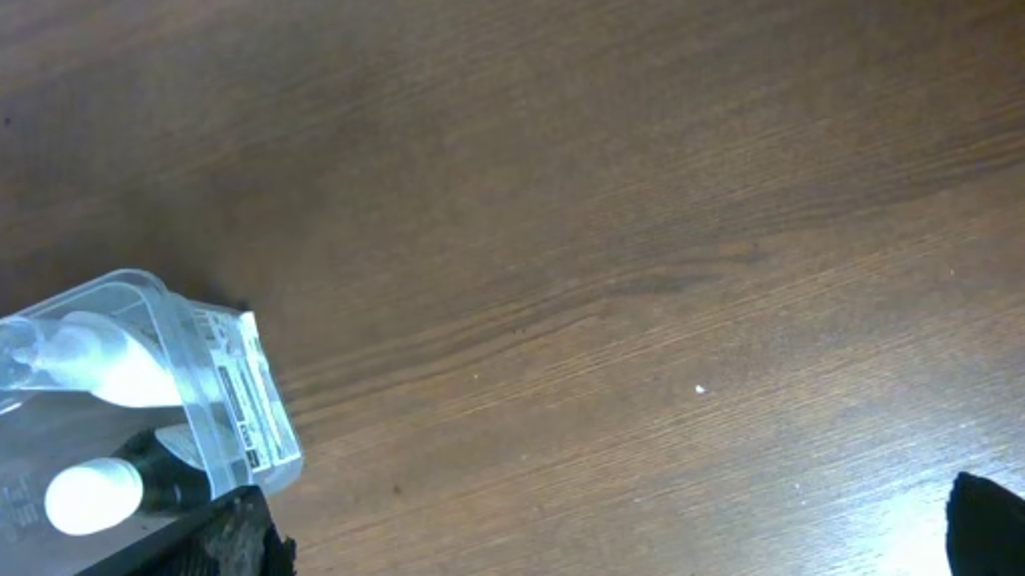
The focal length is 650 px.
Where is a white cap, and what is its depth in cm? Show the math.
Location: (97, 488)
Opposite edges: (46, 512), (141, 480)
Size in pixels = √((141 - 46)² + (512 - 480)²) = 100 px
True size ≈ 4.2 cm
Depth = focal length · true size / size in pixels = 650 · 4.2 / 100 = 27.3 cm
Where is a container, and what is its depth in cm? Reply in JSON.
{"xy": [25, 434], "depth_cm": 40.1}
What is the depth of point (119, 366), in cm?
31.1
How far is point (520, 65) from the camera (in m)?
0.412
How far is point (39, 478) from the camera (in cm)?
39.7
